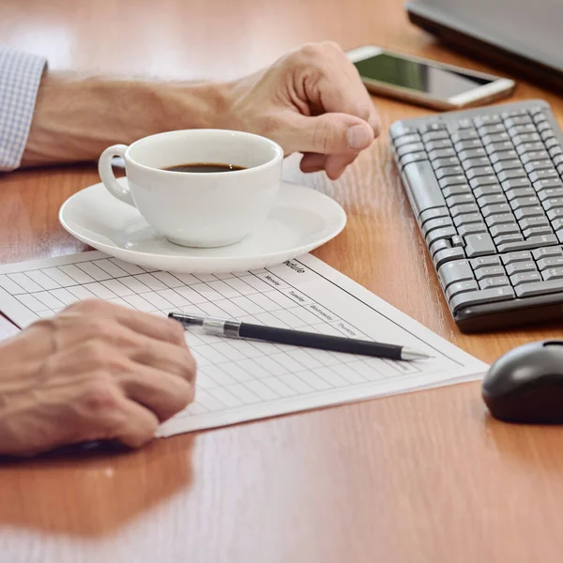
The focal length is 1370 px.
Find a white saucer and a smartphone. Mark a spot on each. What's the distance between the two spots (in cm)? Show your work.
White saucer: pixel (253, 251), depth ≈ 75.8 cm
Smartphone: pixel (426, 79), depth ≈ 104.1 cm
Gap in the image plane ≈ 18.6 cm
Depth gap = 104.1 - 75.8 = 28.3 cm
Straight-line distance = sqrt(gap in the image plane^2 + depth gap^2) = sqrt(18.6^2 + 28.3^2) = 33.9 cm
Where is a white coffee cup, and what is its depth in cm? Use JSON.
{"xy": [198, 191], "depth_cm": 73.7}
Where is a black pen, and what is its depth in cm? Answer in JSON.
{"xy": [296, 337], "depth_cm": 67.2}
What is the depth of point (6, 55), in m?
0.933
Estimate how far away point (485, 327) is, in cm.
68.8
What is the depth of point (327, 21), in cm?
124.9
